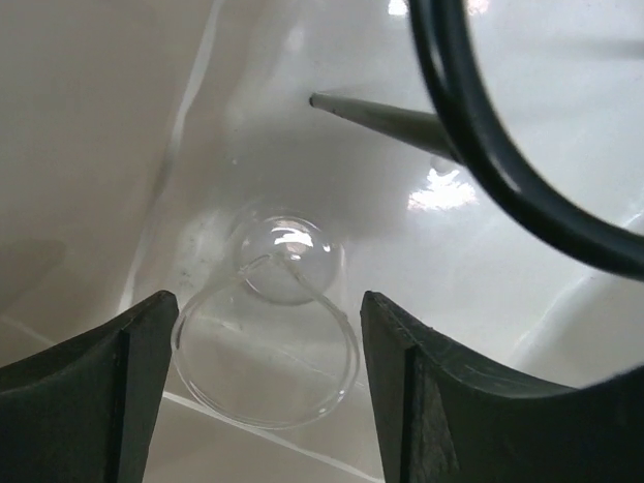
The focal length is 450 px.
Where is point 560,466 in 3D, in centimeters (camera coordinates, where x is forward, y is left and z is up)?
(5.0, -2.6, -2.4)

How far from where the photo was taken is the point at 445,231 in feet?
0.63

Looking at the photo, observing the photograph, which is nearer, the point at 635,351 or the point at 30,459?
the point at 30,459

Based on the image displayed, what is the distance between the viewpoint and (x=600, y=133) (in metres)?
0.17

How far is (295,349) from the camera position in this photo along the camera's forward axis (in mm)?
219

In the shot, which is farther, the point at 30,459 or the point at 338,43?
the point at 338,43

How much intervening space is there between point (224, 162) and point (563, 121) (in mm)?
131

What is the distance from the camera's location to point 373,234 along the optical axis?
7.68 inches

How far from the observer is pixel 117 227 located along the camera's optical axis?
0.20 metres

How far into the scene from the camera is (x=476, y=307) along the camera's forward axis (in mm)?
207

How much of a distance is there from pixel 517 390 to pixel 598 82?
14.6 cm

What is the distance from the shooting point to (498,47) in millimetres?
163

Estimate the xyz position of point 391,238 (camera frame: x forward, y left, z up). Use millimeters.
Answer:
(195, -29, 1)

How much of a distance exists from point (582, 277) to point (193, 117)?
0.18 meters

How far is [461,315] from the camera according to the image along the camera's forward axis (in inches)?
8.23

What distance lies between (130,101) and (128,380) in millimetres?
120

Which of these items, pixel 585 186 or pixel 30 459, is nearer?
pixel 30 459

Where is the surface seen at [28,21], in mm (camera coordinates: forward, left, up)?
(164, 113, 85)

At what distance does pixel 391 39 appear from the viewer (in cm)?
16.4

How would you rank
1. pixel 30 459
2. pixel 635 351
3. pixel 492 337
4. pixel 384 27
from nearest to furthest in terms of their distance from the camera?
pixel 30 459 → pixel 384 27 → pixel 635 351 → pixel 492 337

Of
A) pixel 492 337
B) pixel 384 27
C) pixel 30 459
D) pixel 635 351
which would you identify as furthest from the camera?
pixel 492 337

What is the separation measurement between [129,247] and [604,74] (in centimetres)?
20.3

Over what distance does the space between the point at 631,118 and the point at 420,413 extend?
0.15 metres
